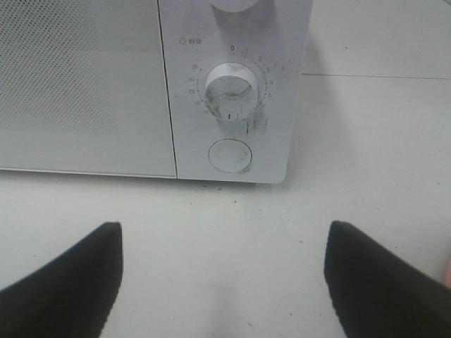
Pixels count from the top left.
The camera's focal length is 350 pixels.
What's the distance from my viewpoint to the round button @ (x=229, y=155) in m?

The round button @ (x=229, y=155) sits about 0.286 m away.

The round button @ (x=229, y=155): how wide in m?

My estimate is 0.035 m.

